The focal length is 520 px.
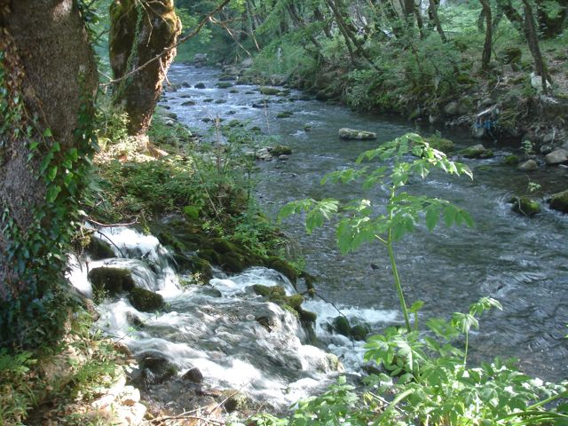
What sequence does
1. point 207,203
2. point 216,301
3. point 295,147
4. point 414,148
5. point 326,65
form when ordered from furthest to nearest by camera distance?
point 326,65
point 295,147
point 207,203
point 216,301
point 414,148

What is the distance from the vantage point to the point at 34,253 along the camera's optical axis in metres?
3.40

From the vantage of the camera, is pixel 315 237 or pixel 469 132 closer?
pixel 315 237

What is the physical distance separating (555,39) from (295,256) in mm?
13558

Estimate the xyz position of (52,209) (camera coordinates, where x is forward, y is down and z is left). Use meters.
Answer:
(3.48, -0.02, 1.55)

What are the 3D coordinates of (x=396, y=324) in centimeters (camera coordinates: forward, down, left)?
(642, 138, -139)

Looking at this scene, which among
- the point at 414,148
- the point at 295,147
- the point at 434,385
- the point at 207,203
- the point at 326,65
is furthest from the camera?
the point at 326,65

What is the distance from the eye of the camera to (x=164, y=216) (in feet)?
25.4

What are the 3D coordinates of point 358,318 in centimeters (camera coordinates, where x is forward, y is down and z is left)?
(655, 132, -94)

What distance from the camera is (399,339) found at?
2.62 m

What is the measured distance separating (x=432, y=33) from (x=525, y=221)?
10804 mm

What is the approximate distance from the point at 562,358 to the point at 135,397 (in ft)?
15.0

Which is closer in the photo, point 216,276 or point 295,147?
point 216,276

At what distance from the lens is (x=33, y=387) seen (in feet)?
10.4

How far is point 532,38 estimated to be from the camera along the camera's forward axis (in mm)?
12891

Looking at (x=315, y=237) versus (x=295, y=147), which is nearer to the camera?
(x=315, y=237)

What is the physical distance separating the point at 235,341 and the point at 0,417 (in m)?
2.56

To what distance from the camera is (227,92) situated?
77.7 ft

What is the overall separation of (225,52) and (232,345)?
116ft

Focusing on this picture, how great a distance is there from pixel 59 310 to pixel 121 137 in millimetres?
5707

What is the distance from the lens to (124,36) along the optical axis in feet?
30.5

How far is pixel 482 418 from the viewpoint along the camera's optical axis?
2822mm

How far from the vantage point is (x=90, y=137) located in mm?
3643
